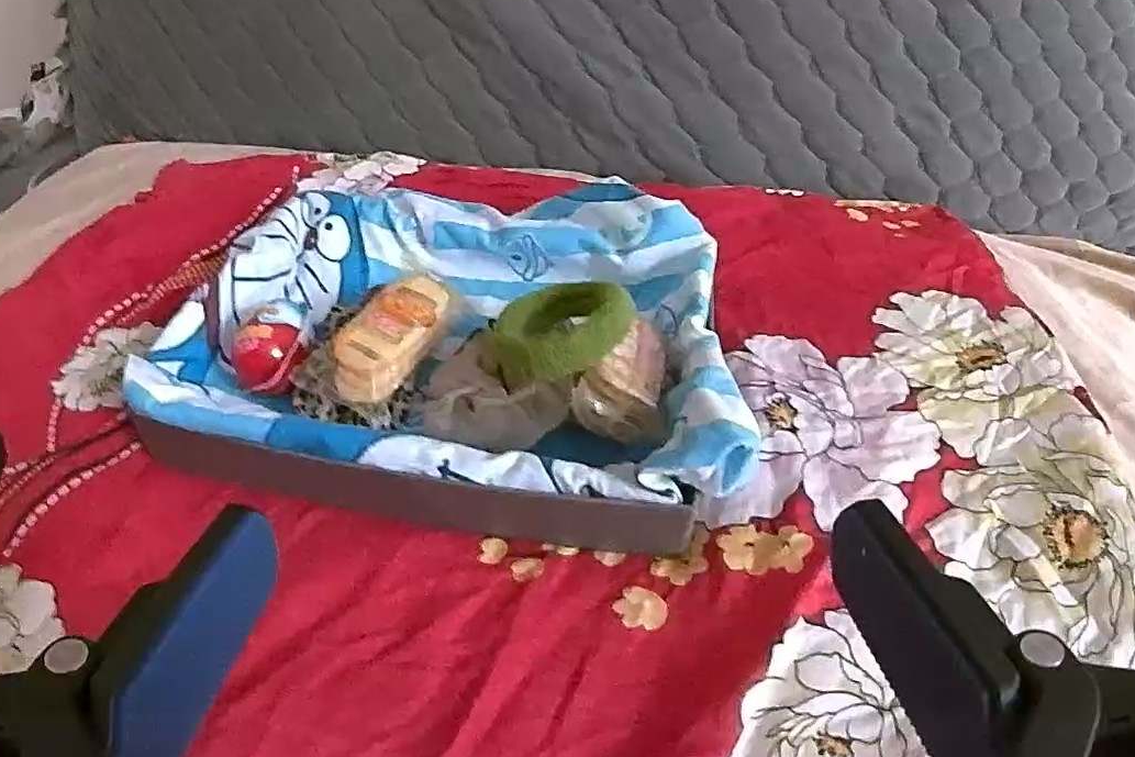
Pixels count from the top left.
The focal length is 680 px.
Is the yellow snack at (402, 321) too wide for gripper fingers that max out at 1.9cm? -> Yep
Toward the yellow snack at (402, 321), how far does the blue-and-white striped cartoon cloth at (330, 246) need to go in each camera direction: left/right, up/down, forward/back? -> 7.9cm to the right, 5.2cm down, 10.8cm back
